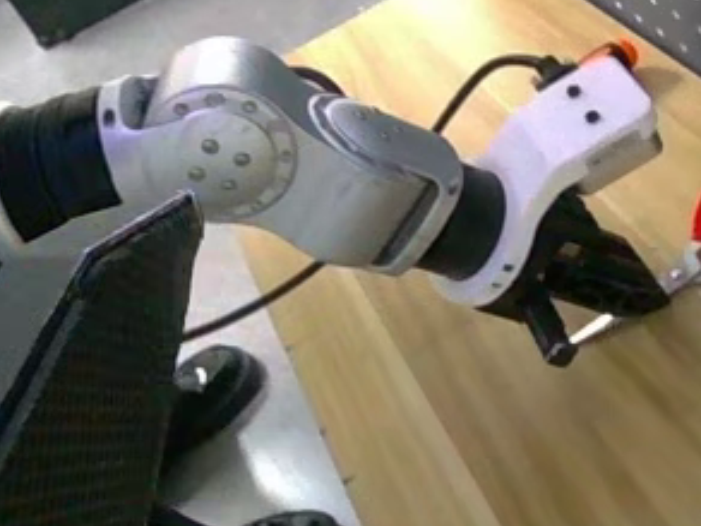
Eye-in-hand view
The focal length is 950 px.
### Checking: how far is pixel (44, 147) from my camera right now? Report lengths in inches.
13.5 in

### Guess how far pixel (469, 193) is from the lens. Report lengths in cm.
38.5 cm

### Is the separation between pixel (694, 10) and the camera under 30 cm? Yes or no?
no

